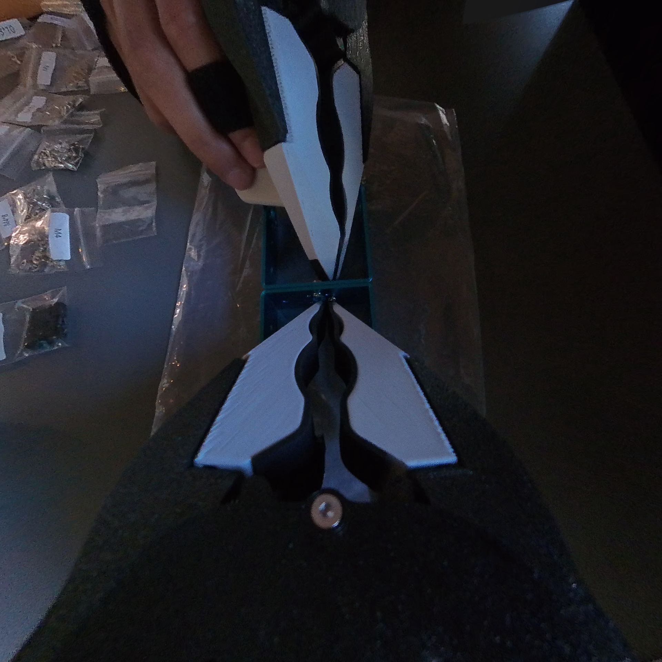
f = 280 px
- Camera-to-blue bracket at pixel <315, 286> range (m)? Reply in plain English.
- The depth of the blue bracket at pixel <315, 286> is 0.138 metres.
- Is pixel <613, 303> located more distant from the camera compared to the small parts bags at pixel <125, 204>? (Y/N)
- N
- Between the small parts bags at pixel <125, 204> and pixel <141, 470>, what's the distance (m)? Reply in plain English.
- As the crow flies, the small parts bags at pixel <125, 204> to pixel <141, 470> is 0.199 metres.
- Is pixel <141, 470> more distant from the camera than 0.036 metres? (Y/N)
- Y
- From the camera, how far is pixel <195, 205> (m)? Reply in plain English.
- The distance between the camera and pixel <195, 205> comes out to 0.186 metres.
